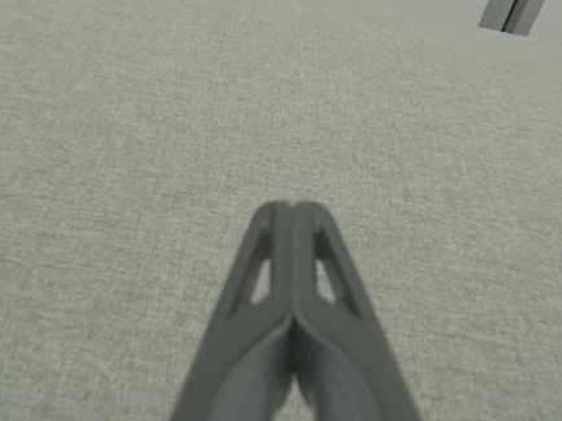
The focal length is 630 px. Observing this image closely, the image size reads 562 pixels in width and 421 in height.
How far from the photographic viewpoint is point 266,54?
12.83 inches

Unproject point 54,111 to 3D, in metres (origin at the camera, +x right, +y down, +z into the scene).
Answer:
(-0.091, -0.040, 0.256)

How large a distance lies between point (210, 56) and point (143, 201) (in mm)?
116

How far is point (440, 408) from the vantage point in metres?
0.18

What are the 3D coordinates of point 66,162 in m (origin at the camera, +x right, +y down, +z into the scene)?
(-0.079, -0.018, 0.234)

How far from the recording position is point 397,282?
0.709 feet

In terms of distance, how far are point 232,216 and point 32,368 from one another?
0.08 m

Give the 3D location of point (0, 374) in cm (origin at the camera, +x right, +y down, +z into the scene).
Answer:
(-7.4, 4.3, 17.2)

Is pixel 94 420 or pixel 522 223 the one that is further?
pixel 522 223

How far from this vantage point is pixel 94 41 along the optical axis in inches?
12.02

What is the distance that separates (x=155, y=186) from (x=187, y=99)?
0.200ft

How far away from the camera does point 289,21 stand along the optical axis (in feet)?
1.22

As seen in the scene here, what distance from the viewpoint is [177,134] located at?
257 mm

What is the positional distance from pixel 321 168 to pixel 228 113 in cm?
5.0

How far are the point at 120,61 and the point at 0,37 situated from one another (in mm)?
57

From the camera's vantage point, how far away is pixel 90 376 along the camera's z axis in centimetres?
17.5

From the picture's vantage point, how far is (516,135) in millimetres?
299

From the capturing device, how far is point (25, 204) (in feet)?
0.71

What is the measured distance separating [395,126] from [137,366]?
165mm
